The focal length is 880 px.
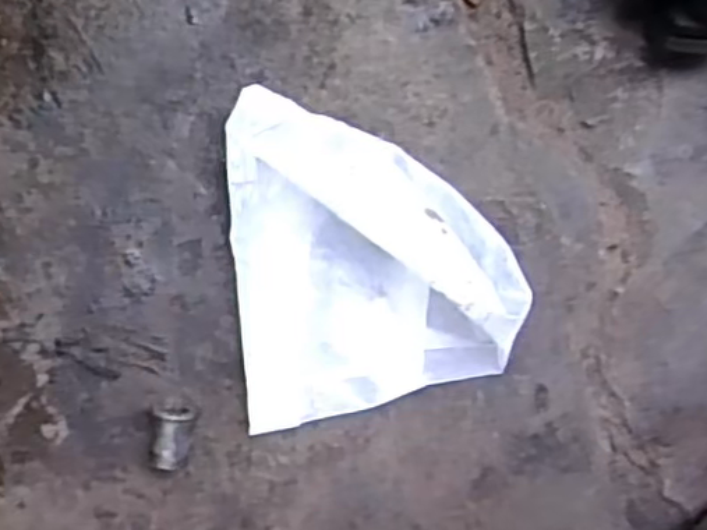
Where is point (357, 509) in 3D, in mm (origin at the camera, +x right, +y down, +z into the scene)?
(2, 134, 483)

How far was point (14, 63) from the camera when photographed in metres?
0.459

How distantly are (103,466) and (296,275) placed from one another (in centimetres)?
14.6

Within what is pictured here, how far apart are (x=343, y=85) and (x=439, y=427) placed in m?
0.193

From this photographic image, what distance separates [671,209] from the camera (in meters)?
0.487

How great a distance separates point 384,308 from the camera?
0.461 m

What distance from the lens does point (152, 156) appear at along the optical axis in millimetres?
470

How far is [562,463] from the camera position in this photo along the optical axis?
1.594ft

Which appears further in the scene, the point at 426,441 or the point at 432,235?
the point at 426,441

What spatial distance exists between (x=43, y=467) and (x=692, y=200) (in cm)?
38.0

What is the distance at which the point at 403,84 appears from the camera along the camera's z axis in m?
0.475

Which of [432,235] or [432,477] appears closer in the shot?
[432,235]

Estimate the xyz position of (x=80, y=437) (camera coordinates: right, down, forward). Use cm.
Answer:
(-14.5, 9.2, 46.9)

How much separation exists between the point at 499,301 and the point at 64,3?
10.69 inches

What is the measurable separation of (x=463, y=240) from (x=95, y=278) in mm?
195

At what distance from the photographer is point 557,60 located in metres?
0.485

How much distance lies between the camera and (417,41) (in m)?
0.475

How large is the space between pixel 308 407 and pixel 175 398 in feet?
0.242

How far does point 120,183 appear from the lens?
46.9 cm

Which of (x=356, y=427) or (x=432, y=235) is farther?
(x=356, y=427)

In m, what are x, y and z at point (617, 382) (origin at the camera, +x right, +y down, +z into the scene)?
(0.147, 0.066, 0.490)
